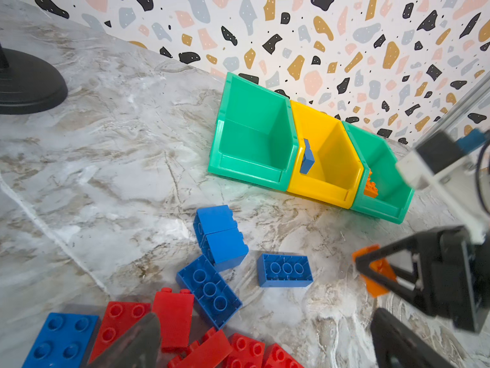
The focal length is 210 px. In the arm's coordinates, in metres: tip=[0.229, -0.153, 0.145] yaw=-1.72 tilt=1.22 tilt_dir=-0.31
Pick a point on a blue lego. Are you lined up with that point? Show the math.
Blue lego: pixel (56, 356)
Where the gripper would land if lowered straight down: (211, 356)
Gap right in the picture ≈ -0.102 m
Gap up in the picture ≈ -0.003 m
Picture right, in the arm's axes = (cos(yaw), sin(yaw)) = (cos(-1.72), sin(-1.72)) = (-0.149, -0.989)
Picture up, in the arm's axes = (-sin(yaw), cos(yaw)) = (0.989, -0.149)
Move = gap right · picture right + gap up · picture up = -0.102 · (-0.149, -0.989) + (-0.003) · (0.989, -0.149) = (0.012, 0.101) m
Target = tip + move = (0.229, -0.153) + (0.012, 0.101) = (0.241, -0.052) m
Length of the move = √(0.012² + 0.101²) = 0.102 m
Lined up (within 0.02 m)? 0.102 ≥ 0.02, so no
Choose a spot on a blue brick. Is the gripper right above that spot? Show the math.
Blue brick: pixel (199, 278)
Where the gripper would land if lowered straight down: (211, 356)
Gap right in the picture ≈ -0.019 m
Gap up in the picture ≈ 0.062 m
Picture right, in the arm's axes = (cos(yaw), sin(yaw)) = (cos(-1.72), sin(-1.72)) = (-0.149, -0.989)
Picture up, in the arm's axes = (-sin(yaw), cos(yaw)) = (0.989, -0.149)
Move = gap right · picture right + gap up · picture up = -0.019 · (-0.149, -0.989) + 0.062 · (0.989, -0.149) = (0.064, 0.010) m
Target = tip + move = (0.229, -0.153) + (0.064, 0.010) = (0.293, -0.143) m
Length of the move = √(0.064² + 0.010²) = 0.065 m
Lined up (within 0.02 m)? 0.065 ≥ 0.02, so no
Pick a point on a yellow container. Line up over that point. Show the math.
Yellow container: pixel (342, 162)
Where the gripper would land if lowered straight down: (211, 356)
Gap right in the picture ≈ 0.192 m
Gap up in the picture ≈ 0.285 m
Picture right, in the arm's axes = (cos(yaw), sin(yaw)) = (cos(-1.72), sin(-1.72)) = (-0.149, -0.989)
Picture up, in the arm's axes = (-sin(yaw), cos(yaw)) = (0.989, -0.149)
Move = gap right · picture right + gap up · picture up = 0.192 · (-0.149, -0.989) + 0.285 · (0.989, -0.149) = (0.253, -0.232) m
Target = tip + move = (0.229, -0.153) + (0.253, -0.232) = (0.482, -0.385) m
Length of the move = √(0.253² + (-0.232)²) = 0.343 m
Lined up before the move (within 0.02 m)? 0.343 ≥ 0.02, so no
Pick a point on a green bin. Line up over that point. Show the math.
Green bin: pixel (254, 148)
Where the gripper would land if lowered straight down: (211, 356)
Gap right in the picture ≈ 0.037 m
Gap up in the picture ≈ 0.304 m
Picture right, in the arm's axes = (cos(yaw), sin(yaw)) = (cos(-1.72), sin(-1.72)) = (-0.149, -0.989)
Picture up, in the arm's axes = (-sin(yaw), cos(yaw)) = (0.989, -0.149)
Move = gap right · picture right + gap up · picture up = 0.037 · (-0.149, -0.989) + 0.304 · (0.989, -0.149) = (0.295, -0.082) m
Target = tip + move = (0.229, -0.153) + (0.295, -0.082) = (0.524, -0.235) m
Length of the move = √(0.295² + (-0.082)²) = 0.306 m
Lined up before the move (within 0.02 m)? 0.306 ≥ 0.02, so no
